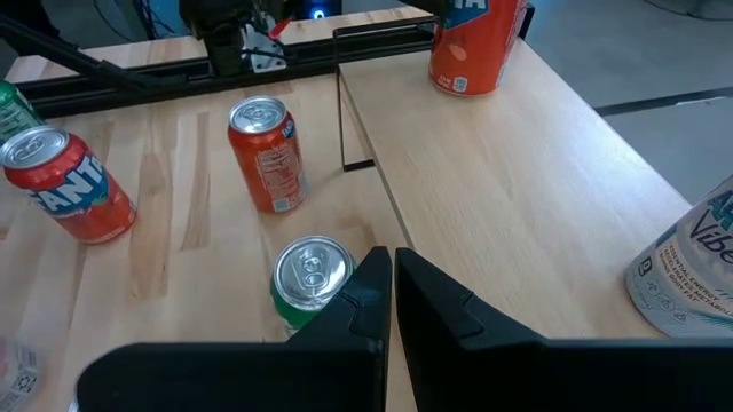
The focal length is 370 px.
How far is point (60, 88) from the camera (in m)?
0.560
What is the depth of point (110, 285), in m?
0.376
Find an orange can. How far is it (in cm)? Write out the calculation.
Location: (479, 26)
Endpoints: (437, 27), (509, 54)
Size in the image = √((509 - 437)² + (54 - 27)²) = 77 px
Physical size ≈ 6.2 cm
Depth = focal length · physical size / size in the image = 370 · 6.2 / 77 = 29.8 cm
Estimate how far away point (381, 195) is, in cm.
44.6
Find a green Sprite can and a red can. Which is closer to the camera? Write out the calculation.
Green Sprite can: at (314, 263), depth ≈ 25.3 cm
Red can: at (54, 167), depth ≈ 32.3 cm
Depths: 25.3 < 32.3
Closer to the camera: green Sprite can
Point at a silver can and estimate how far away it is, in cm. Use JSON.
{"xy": [18, 358], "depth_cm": 30.0}
